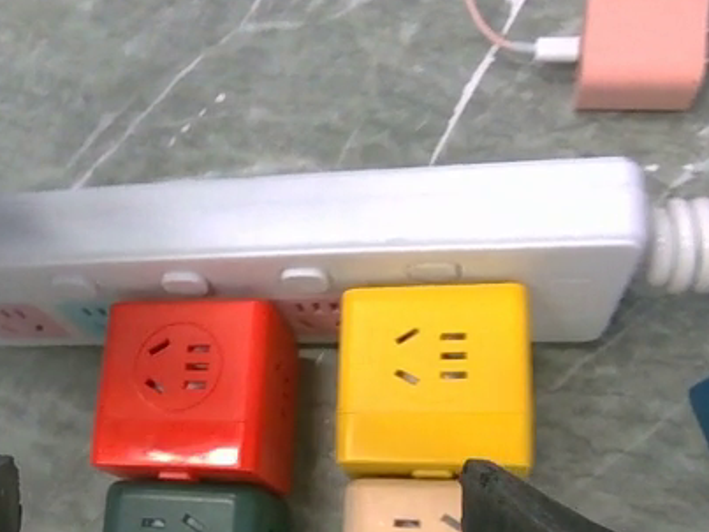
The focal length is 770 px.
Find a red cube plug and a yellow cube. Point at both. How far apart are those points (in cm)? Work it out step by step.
Red cube plug: pixel (197, 399), depth ≈ 25.3 cm
Yellow cube: pixel (435, 339), depth ≈ 23.6 cm
Gap across the image ≈ 7.7 cm
Depth gap = 25.3 − 23.6 = 1.7 cm
Total distance = √(gap across the image² + depth gap²) = √(7.7² + 1.7²) = 7.9 cm
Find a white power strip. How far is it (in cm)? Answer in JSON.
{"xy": [6, 268], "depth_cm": 26.3}
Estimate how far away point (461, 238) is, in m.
0.22
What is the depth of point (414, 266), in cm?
23.6
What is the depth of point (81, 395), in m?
0.34
